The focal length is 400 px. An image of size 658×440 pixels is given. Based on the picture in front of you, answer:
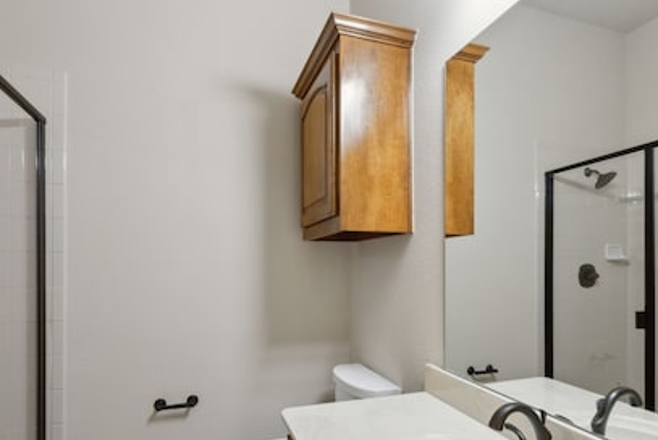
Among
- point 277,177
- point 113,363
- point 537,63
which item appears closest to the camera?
point 537,63

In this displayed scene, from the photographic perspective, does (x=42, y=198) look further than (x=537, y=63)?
Yes

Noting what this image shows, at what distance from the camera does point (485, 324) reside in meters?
1.10

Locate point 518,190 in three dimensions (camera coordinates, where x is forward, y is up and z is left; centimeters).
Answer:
(102, 7, -49)

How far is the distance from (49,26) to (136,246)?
94 cm

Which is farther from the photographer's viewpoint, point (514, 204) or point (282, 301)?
point (282, 301)

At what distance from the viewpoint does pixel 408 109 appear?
1.50 metres

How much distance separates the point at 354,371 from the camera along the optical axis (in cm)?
173

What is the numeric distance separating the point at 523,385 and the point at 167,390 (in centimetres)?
148

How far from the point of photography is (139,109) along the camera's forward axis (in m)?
1.85

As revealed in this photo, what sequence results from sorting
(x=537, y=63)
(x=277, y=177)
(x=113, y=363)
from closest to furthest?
(x=537, y=63)
(x=113, y=363)
(x=277, y=177)

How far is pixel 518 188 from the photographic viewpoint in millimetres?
1020

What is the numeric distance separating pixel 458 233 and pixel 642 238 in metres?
0.53

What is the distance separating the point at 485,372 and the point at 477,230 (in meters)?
0.40

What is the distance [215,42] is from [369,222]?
1.18 metres

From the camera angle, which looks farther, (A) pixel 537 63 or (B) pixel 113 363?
(B) pixel 113 363

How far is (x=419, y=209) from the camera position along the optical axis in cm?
141

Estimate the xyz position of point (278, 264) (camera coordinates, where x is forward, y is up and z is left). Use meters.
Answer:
(1.95, -0.23, 0.24)

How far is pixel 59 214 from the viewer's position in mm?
1715

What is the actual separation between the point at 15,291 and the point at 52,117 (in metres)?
0.72

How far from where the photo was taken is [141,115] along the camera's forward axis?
1847mm

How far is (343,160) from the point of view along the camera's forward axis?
139cm

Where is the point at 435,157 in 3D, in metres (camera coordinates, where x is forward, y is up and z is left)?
(1.34, 0.20, -0.36)
